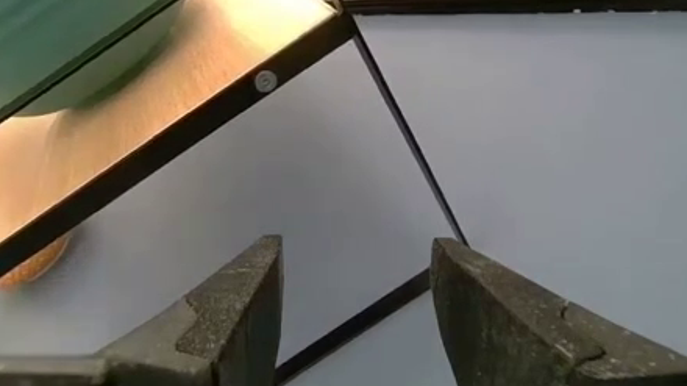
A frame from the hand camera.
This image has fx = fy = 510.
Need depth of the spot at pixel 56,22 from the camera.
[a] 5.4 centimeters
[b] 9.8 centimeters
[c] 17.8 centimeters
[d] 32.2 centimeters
c
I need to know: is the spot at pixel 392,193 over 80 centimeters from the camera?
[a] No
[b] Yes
a
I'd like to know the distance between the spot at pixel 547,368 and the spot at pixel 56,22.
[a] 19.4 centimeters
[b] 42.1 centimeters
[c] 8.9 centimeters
a
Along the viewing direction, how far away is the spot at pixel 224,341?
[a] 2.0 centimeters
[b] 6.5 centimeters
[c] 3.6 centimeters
b
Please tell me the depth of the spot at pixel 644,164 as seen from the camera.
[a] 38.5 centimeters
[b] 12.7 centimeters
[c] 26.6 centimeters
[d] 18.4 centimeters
c
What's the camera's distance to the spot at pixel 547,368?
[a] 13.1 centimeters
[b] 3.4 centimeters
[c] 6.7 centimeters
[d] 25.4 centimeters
c
